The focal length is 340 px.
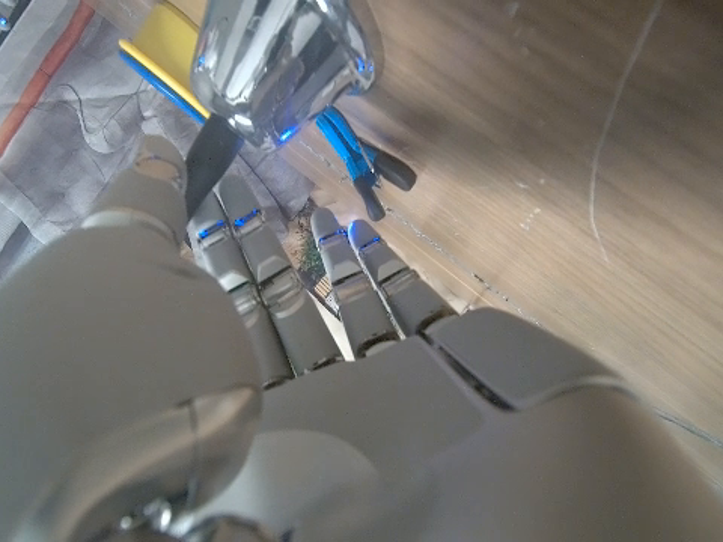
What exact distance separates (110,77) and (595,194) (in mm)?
871

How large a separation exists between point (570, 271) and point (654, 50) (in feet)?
0.442

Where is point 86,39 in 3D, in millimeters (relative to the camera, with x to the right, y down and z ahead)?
(-581, -449, 650)

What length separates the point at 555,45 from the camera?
0.081m

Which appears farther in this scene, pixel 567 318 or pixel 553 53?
pixel 567 318

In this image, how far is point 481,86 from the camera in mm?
108

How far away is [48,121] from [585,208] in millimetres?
948

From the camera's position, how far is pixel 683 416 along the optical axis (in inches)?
11.37

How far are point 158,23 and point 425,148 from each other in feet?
0.761

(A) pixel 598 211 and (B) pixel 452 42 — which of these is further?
(A) pixel 598 211

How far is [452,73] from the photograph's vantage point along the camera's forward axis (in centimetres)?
11.1

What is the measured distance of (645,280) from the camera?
146mm

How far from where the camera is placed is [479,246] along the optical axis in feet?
0.853

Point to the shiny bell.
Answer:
[280, 56]

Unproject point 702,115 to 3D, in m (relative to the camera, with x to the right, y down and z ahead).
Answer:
(0.065, -0.028, 0.076)

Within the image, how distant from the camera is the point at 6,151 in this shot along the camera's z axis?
2.118ft

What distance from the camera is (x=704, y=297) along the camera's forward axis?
0.130 metres

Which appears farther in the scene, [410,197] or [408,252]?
[408,252]
